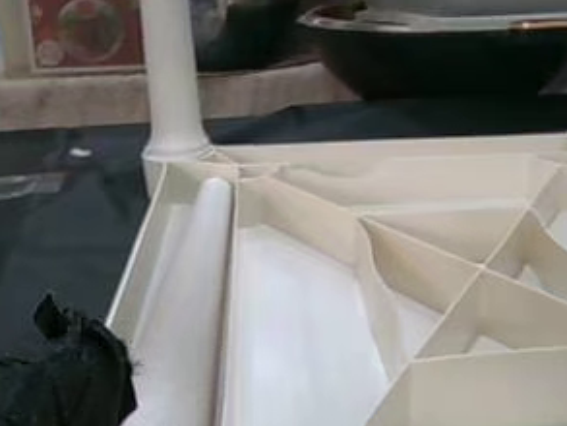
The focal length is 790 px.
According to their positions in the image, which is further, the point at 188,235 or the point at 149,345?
the point at 188,235

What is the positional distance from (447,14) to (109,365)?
2.605 feet

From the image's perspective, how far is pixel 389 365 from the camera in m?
0.339

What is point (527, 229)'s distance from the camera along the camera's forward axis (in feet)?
1.416

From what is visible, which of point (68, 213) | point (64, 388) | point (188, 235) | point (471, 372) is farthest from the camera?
point (68, 213)

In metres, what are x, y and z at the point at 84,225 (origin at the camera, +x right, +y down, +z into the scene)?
(-0.131, 0.009, 0.535)

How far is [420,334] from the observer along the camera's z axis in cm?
37.2

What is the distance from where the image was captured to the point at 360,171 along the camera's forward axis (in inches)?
23.19

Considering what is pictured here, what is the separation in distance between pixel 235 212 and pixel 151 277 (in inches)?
4.93

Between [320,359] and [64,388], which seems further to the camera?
[320,359]

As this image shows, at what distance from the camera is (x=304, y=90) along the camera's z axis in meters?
1.173

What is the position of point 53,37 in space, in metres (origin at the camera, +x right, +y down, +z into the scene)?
(-0.312, -0.237, 1.118)

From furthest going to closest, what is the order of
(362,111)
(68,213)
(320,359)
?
(362,111)
(68,213)
(320,359)

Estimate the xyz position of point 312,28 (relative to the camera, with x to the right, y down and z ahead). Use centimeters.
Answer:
(3.4, -20.9, 92.2)

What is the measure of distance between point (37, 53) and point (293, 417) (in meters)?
0.927

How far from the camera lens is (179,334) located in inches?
12.69

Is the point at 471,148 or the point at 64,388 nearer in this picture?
the point at 64,388

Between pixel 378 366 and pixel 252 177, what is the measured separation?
23.3 centimetres

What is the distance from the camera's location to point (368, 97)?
941 mm

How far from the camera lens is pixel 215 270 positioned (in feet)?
1.310

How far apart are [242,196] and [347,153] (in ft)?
0.336

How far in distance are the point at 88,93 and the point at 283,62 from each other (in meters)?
0.288

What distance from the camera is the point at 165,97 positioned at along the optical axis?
0.576 meters
